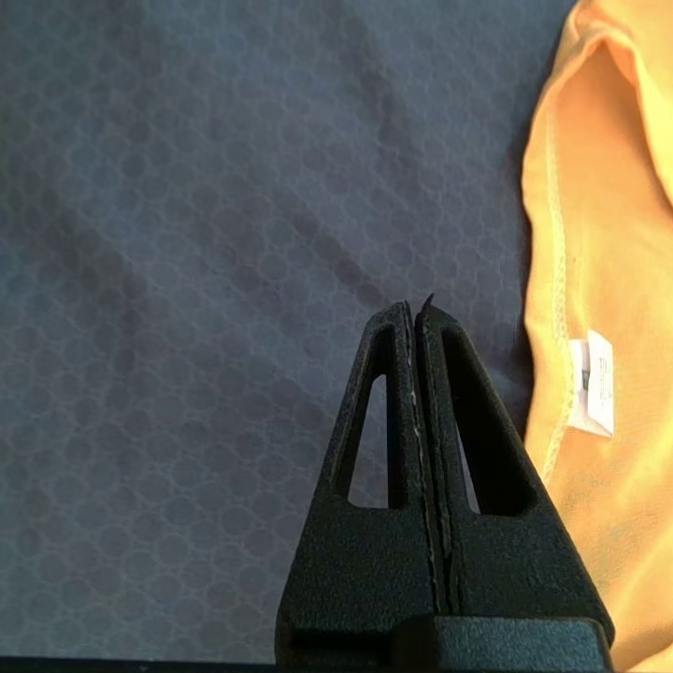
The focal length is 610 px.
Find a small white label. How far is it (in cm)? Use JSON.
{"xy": [593, 405], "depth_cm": 15.9}
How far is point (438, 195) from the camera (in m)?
0.172
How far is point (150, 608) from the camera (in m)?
0.143
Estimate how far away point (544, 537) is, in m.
0.078
